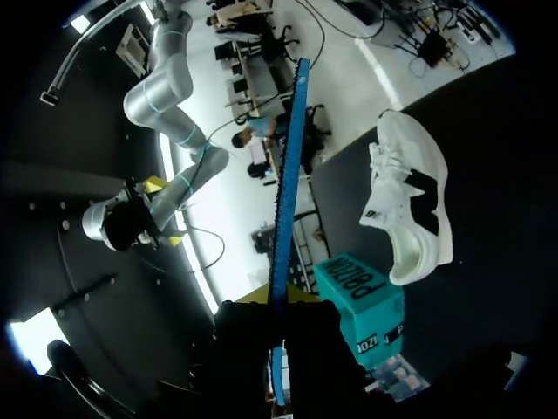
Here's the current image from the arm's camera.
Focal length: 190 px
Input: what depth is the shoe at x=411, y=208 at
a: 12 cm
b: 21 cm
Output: b
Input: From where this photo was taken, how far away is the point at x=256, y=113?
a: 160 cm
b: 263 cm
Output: b
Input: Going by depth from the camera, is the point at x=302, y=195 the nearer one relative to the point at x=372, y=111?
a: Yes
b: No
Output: b
